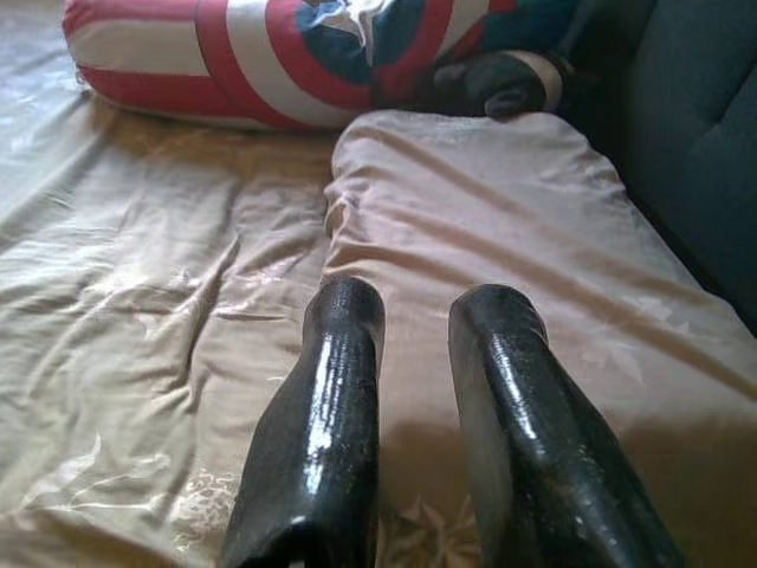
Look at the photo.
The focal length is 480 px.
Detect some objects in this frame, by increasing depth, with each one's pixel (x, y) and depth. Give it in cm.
beige pillow: [427, 210], 53.0 cm
black stuffed toy: [504, 84], 72.7 cm

